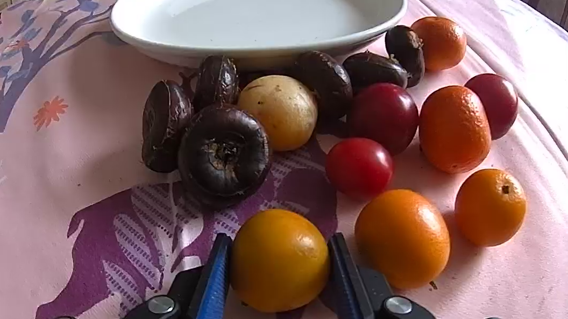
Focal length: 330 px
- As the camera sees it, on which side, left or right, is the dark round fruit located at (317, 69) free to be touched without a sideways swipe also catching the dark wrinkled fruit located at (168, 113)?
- right
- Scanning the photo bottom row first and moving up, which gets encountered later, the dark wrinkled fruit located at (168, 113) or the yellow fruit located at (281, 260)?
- the dark wrinkled fruit
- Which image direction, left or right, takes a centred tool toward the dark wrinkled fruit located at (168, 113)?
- left
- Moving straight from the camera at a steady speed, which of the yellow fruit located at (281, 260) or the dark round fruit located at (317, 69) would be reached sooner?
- the yellow fruit
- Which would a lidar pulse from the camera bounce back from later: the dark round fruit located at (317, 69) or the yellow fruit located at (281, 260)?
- the dark round fruit
